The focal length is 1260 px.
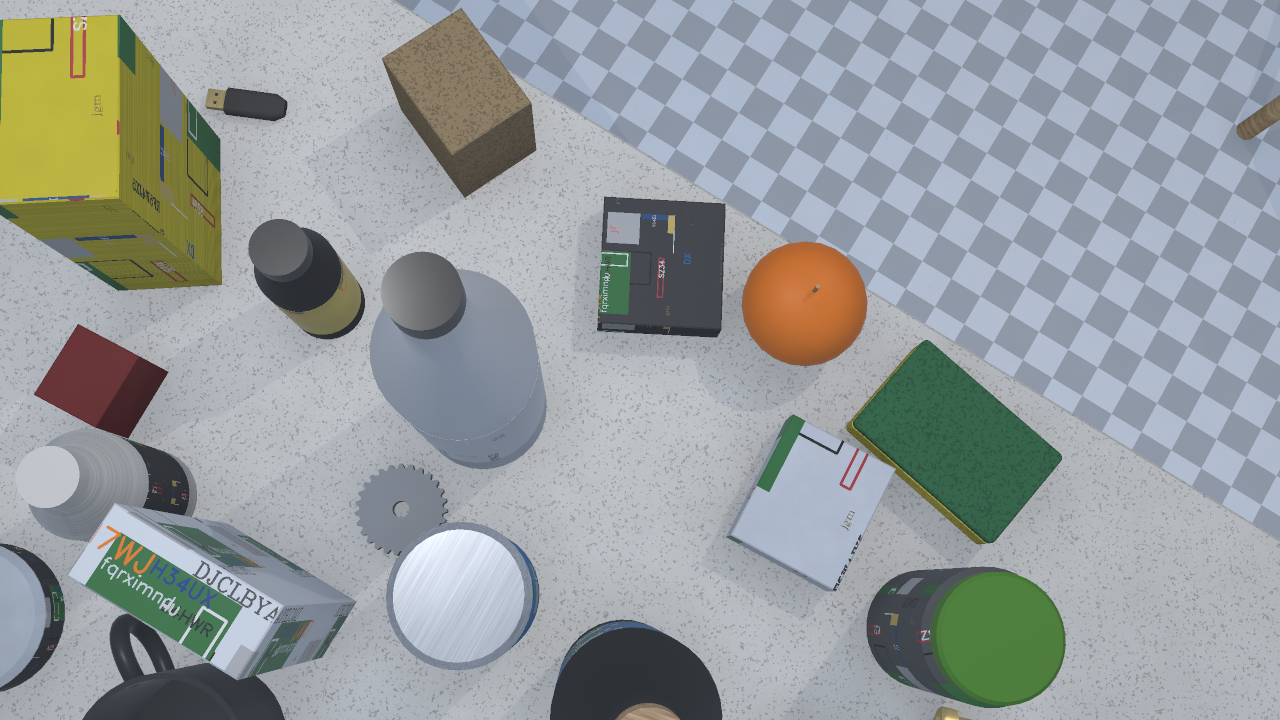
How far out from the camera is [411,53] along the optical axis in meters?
0.714

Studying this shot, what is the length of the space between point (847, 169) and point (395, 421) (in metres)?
1.156

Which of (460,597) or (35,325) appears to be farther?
(35,325)

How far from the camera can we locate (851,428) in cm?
75.4

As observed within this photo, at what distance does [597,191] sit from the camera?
0.788 m

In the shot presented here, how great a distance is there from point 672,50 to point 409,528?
3.958ft

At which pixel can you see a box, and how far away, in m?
(811, 503), 0.731 m

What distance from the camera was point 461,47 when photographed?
716 mm

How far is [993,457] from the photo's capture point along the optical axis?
2.437ft

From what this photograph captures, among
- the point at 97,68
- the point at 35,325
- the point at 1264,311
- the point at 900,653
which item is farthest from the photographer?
the point at 1264,311

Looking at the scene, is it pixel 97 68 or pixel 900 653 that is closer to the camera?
pixel 97 68

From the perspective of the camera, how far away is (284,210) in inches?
30.59

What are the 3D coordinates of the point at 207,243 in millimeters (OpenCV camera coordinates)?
(-255, -69, 740)

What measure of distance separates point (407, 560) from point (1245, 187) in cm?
156.8

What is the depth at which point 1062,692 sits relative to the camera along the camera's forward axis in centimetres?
74.6

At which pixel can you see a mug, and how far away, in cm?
[174,693], 71.9 cm

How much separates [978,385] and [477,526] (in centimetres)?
31.3

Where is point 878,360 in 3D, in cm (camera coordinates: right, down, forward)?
(14.8, 0.0, 77.7)

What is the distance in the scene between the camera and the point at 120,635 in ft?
2.152
